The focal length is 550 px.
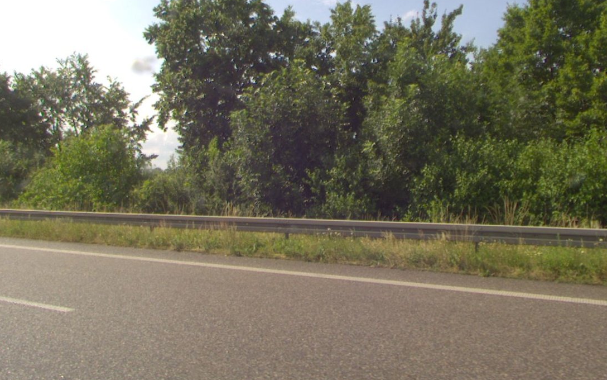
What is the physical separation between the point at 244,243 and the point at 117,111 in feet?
90.0

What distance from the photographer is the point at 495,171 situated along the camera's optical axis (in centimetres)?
1282

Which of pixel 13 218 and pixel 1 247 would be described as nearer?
pixel 1 247

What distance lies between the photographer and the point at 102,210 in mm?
17511

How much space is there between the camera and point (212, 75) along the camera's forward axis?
826 inches

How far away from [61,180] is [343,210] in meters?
10.4

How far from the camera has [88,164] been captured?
1862 cm

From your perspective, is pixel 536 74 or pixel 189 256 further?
pixel 536 74

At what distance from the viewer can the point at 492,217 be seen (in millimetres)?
13210

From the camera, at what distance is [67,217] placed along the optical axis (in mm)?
15214

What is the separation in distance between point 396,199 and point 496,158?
8.82ft

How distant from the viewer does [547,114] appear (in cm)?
1464

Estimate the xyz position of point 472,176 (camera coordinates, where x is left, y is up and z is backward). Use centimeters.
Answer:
(-387, 29, -1284)

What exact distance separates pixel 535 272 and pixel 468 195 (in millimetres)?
3576

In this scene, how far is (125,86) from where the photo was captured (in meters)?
35.4

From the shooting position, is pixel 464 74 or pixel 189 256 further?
pixel 464 74

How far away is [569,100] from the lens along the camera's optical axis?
54.5ft

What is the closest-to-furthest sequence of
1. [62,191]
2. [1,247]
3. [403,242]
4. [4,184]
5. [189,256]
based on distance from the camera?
[403,242], [189,256], [1,247], [62,191], [4,184]

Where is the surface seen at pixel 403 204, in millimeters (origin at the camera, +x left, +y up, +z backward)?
(-2582, -367, -14354)

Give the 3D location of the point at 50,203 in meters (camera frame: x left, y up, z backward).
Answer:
(8.86, -0.45, -18.72)

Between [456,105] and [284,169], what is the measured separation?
19.1 feet

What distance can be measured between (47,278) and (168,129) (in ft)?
46.0

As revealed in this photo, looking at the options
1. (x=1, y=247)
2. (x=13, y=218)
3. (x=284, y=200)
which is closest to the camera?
(x=1, y=247)
